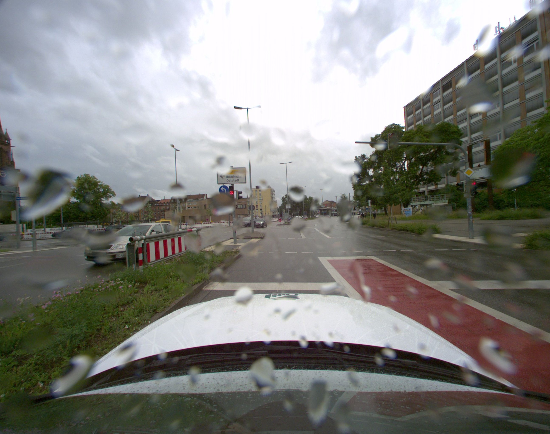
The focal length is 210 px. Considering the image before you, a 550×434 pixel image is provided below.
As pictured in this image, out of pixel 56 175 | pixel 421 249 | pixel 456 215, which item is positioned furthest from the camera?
pixel 56 175

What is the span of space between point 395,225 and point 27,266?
22923 millimetres

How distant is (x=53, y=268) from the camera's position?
22.9 feet

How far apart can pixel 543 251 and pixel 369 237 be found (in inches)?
288

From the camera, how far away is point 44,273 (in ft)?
20.8

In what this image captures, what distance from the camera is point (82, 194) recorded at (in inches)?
2877

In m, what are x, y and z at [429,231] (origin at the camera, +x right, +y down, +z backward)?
(10.60, 1.13, -14.51)

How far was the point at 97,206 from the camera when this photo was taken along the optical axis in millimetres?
74870

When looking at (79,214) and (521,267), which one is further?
(79,214)

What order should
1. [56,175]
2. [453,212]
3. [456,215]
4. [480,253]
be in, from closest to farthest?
[480,253] < [456,215] < [453,212] < [56,175]

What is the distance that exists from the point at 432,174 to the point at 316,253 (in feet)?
139

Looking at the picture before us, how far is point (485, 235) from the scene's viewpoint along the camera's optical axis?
11.6 m

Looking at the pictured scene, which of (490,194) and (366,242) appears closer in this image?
(366,242)

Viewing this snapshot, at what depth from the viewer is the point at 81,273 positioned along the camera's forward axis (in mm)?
6264

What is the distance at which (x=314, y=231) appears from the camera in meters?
20.8

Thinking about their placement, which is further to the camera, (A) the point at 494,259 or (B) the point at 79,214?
(B) the point at 79,214

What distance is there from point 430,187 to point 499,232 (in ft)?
207

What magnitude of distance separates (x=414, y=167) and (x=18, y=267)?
4839 cm

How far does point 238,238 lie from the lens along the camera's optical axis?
15264mm

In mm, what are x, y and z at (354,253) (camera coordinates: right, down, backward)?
(3003, 1490, -8163)

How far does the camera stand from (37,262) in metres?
8.46

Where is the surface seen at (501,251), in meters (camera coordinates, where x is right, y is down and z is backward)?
(8.44, 1.34, -7.80)

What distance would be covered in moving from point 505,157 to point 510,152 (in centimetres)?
63
